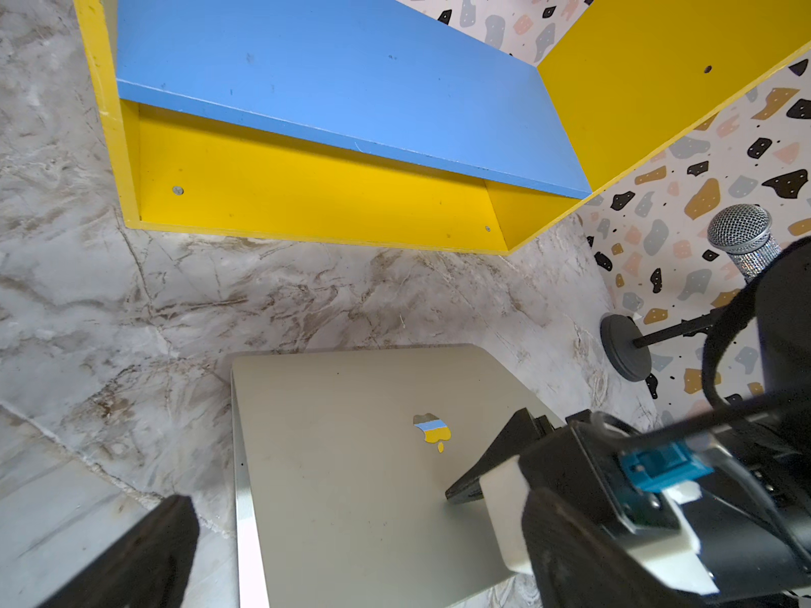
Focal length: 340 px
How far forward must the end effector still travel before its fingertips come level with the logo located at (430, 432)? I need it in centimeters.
Around 14cm to go.
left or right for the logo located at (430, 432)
Hmm, right.
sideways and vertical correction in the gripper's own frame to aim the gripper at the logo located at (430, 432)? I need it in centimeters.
Move 5cm right and 11cm down.
